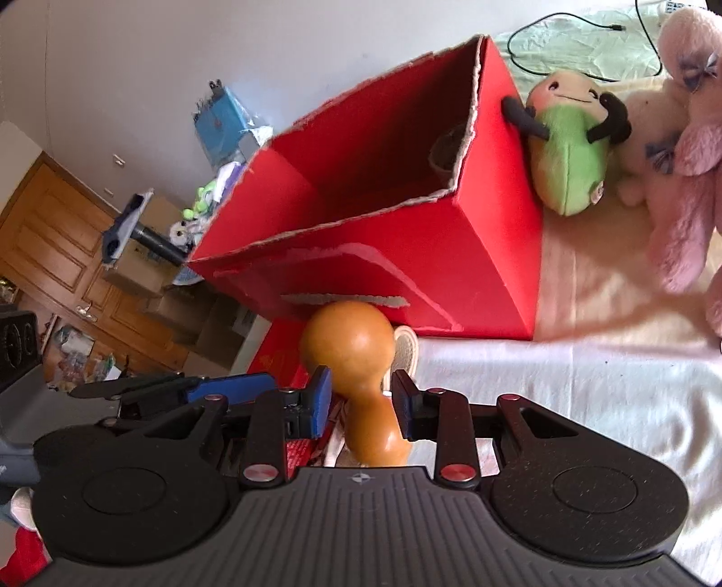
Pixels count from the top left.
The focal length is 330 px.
Query: How far do you reckon the spot at pixel (416,403) is from the spot at pixel (123,123)? (Unit: cm) Number only.
Result: 160.4
Query: does the spot at pixel (413,333) sit further than 57 cm away from the lens
Result: No.
Query: Which is farther away in this picture, the spot at pixel (123,123) or the spot at pixel (416,403)?
Result: spot at pixel (123,123)
Query: Please report the distance between the lens and the spot at pixel (102,338). (Unit: cm) Number only.
Result: 195.0
Query: Please report the distance between the lens and the spot at pixel (139,139). (Unit: cm) Number only.
Result: 112.6
Query: How far back from the lens is the spot at pixel (188,182)? (Unit: cm) Number only.
Result: 131.9
